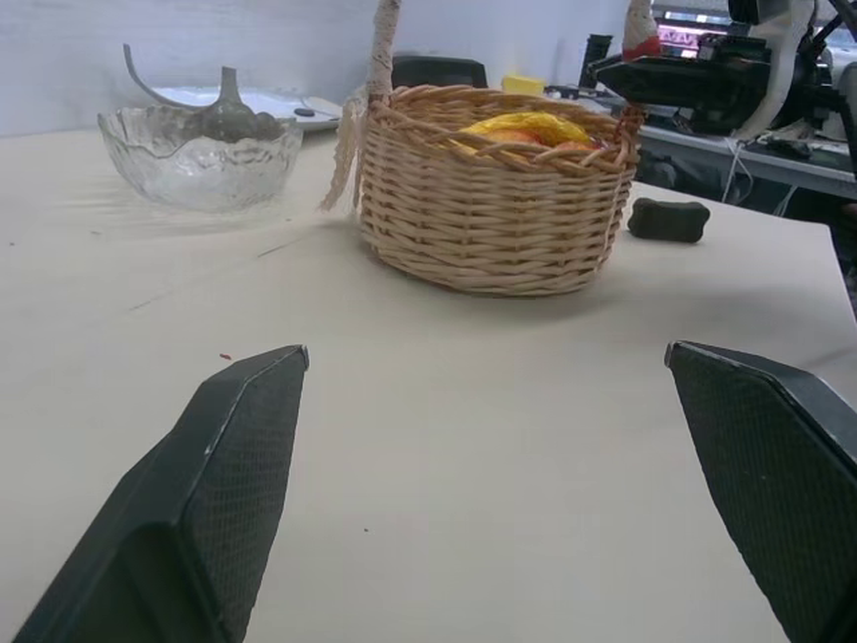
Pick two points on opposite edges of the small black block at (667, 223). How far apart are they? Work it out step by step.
Physical size ≈ 3.9 cm
Edges: (666, 242), (669, 202)
Apparent size = √((669 - 666)² + (242 - 202)²) = 40 px
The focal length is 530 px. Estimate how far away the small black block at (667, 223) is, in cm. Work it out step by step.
Depth = focal length × physical size / apparent size = 530 × 3.9 / 40 = 51.7 cm
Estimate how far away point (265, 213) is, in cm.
43.1
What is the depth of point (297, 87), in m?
0.816
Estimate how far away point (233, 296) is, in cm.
31.7
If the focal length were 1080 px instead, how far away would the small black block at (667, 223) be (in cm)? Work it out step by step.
Depth = focal length × physical size / apparent size = 1080 × 3.9 / 40 = 105.3 cm
